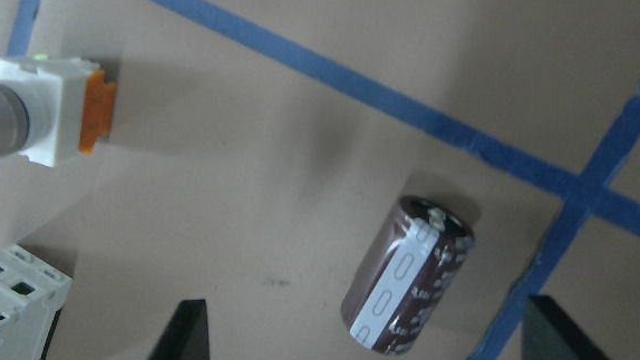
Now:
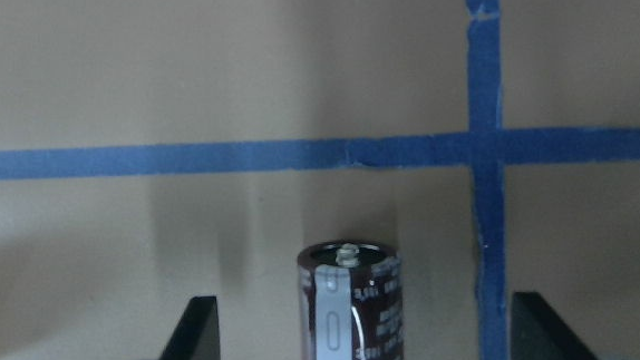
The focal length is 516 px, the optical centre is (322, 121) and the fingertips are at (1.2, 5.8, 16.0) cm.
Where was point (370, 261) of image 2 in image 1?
[455, 233]
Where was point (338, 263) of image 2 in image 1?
[430, 222]
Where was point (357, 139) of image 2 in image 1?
[487, 136]
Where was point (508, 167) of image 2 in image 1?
[593, 216]
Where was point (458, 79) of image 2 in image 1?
[596, 133]
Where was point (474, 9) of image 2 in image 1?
out of view
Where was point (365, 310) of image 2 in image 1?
[435, 265]
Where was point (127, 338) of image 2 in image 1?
[232, 184]
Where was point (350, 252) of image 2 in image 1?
[439, 216]
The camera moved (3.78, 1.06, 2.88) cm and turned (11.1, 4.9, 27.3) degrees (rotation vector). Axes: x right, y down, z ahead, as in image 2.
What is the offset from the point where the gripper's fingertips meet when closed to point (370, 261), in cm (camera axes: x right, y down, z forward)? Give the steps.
In image 1: (455, 233)
Lens distortion: small
Without the rotation = (455, 233) rotated by (-11.1, -4.9, -27.3) degrees = (477, 269)
Shift in x = 477 − 370 = 107 px
Pixels from centre = 477 − 322 = 155 px
Depth = (focal length × move right − pixels from centre × move ahead) / shift = (516 × 3.78 − 155 × 2.88) / 107 = (1950.48 − 446.4) / 107 = 1504.08 / 107 = 14.1 cm
Right of the camera = (x − centre x) × depth / focal length = (370 − 322) × 14.1 / 516 = 1.3 cm
Down from the camera = (y − centre y) × depth / focal length = (261 − 121) × 14.1 / 516 = 3.8 cm
Offset = (right, down, depth) − fingertips = (1.3, 3.8, 14.1) − (1.2, 5.8, 16.0) = (0.1, -2.0, -1.9) cm
Between the fingers? no
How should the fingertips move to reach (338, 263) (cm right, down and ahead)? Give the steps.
In image 1: (430, 222)
Lens distortion: small
Without the rotation = (430, 222) rotated by (-11.1, -4.9, -27.3) degrees = (449, 271)
Shift in x = 449 − 338 = 111 px
Pixels from centre = 449 − 322 = 127 px
Depth = (focal length × move right − pixels from centre × move ahead) / shift = (516 × 3.78 − 127 × 2.88) / 111 = (1950.48 − 365.76) / 111 = 1584.72 / 111 = 14.3 cm
Right of the camera = (x − centre x) × depth / focal length = (338 − 322) × 14.3 / 516 = 0.4 cm
Down from the camera = (y − centre y) × depth / focal length = (263 − 121) × 14.3 / 516 = 3.9 cm
Offset = (right, down, depth) − fingertips = (0.4, 3.9, 14.3) − (1.2, 5.8, 16.0) = (-0.8, -1.9, -1.7) cm
Between the fingers? no
